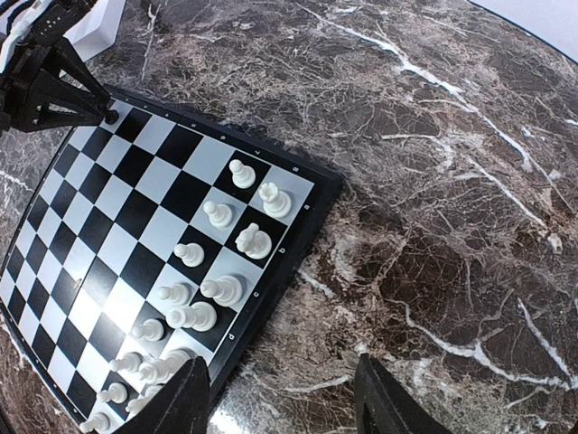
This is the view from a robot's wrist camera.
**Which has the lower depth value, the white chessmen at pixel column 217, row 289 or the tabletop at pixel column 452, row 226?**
white chessmen

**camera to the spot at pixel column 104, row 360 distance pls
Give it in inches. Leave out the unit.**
7.6

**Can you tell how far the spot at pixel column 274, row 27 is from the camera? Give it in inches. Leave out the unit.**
10.8

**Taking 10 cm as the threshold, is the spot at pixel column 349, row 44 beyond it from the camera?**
Yes

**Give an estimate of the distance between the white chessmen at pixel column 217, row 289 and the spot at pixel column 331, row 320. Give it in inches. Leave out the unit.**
3.0

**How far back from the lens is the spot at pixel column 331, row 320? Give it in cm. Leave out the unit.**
19.0

